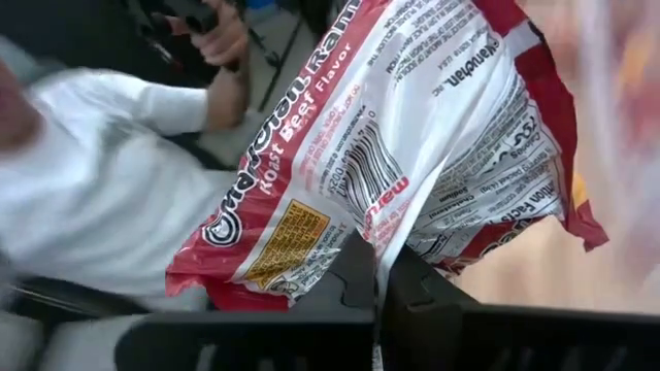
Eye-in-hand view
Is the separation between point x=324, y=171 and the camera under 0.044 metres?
no
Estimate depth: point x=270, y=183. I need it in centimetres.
11.5 centimetres
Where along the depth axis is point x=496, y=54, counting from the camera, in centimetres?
8.9 centimetres
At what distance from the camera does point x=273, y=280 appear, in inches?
4.9 inches
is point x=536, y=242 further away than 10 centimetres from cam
yes
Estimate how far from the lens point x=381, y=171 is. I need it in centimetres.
9.6 centimetres
